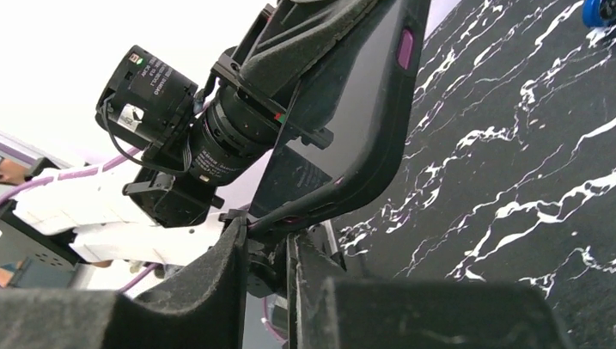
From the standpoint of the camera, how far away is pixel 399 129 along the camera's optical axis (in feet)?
0.346

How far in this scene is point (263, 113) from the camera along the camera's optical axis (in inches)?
8.52

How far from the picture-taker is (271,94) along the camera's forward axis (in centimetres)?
19.7

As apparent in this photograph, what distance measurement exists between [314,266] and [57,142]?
719mm

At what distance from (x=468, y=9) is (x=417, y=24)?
0.491m

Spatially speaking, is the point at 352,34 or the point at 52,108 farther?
the point at 52,108

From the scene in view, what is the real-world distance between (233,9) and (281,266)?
1.299 feet

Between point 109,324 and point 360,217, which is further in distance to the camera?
point 360,217

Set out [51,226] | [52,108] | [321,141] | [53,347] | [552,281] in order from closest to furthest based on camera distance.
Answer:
1. [53,347]
2. [321,141]
3. [552,281]
4. [51,226]
5. [52,108]

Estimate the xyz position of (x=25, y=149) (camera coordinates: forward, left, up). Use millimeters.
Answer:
(645, 514, 46)

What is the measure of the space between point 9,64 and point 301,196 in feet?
2.253

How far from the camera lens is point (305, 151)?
0.133 meters

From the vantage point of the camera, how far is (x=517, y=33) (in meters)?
0.435

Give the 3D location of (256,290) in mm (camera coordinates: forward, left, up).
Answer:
(420, 59, -133)

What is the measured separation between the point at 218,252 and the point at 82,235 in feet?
1.377

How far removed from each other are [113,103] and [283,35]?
0.128 m

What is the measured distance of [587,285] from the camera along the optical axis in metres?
0.254

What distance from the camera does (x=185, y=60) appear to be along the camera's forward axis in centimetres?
59.8

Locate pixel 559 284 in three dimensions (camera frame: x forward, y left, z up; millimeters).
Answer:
(267, -177, -77)

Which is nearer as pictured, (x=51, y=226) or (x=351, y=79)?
(x=351, y=79)

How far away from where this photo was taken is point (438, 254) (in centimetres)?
36.3

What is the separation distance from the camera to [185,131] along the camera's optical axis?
27.5 centimetres

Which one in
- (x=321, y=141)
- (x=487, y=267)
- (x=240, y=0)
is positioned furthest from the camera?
(x=240, y=0)
